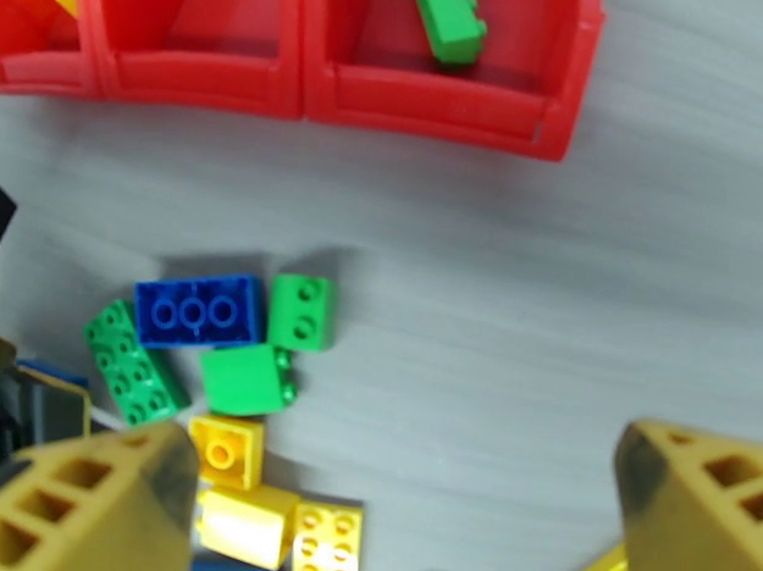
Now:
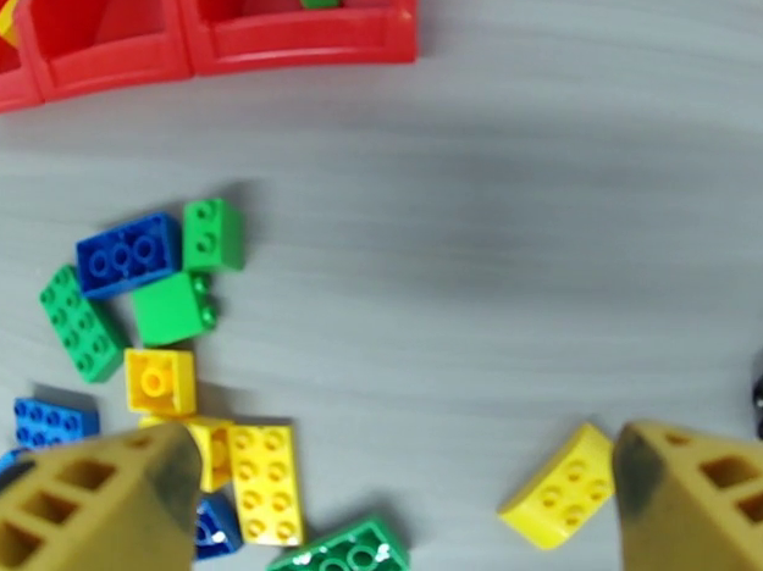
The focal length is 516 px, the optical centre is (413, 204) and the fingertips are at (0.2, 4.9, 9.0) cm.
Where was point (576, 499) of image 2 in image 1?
out of view
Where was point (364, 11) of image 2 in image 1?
[520, 95]
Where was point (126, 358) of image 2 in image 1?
[190, 424]
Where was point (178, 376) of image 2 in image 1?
[250, 452]
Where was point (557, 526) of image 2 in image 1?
out of view
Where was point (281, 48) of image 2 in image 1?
[415, 113]
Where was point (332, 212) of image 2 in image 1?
[439, 304]
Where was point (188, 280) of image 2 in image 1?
[271, 353]
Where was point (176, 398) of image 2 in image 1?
[246, 475]
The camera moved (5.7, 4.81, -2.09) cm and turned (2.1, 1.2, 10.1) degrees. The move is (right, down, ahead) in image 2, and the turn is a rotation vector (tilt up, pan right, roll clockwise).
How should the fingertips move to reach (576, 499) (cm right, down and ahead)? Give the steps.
Same point in image 1: out of view, so can't triangulate
Depth by eye ≈ 19.1 cm
Right of the camera ≈ 7.3 cm
Down from the camera ≈ 13.2 cm
From the fingertips = (right, down, depth) - fingertips = (7.3, 13.2, 19.1) - (0.2, 4.9, 9.0) = (7.1, 8.3, 10.1) cm
Would closing now pinch that exact spot? no
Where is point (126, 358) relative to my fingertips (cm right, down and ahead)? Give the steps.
Same point in image 1: (190, 424)
Lens distortion: too large to triangulate
Depth by eye ≈ 21.7 cm
Right of the camera ≈ -14.4 cm
Down from the camera ≈ 7.7 cm
From the fingertips = (right, down, depth) - fingertips = (-14.4, 7.7, 21.7) - (0.2, 4.9, 9.0) = (-14.6, 2.8, 12.7) cm
Would closing now pinch that exact spot? no
